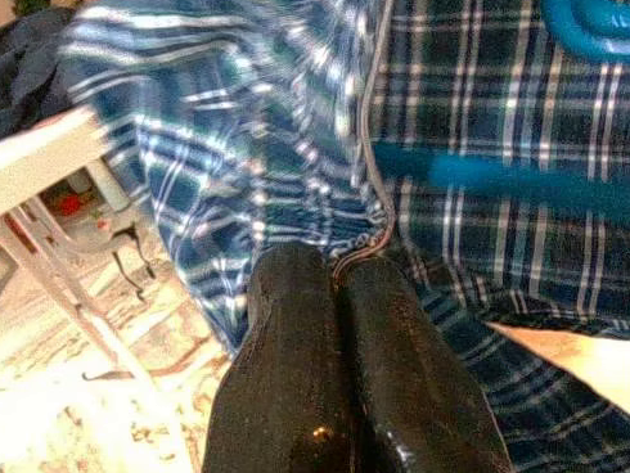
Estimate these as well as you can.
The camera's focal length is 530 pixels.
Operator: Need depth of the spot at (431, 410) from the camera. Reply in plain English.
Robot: I'd estimate 5.9 cm.
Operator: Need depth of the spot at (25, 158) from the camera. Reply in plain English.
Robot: I'd estimate 52.9 cm.
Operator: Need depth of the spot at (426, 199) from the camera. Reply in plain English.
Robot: I'd estimate 13.7 cm.
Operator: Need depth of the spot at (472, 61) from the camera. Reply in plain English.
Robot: I'd estimate 13.1 cm.
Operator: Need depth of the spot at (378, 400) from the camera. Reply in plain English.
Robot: I'd estimate 6.1 cm.
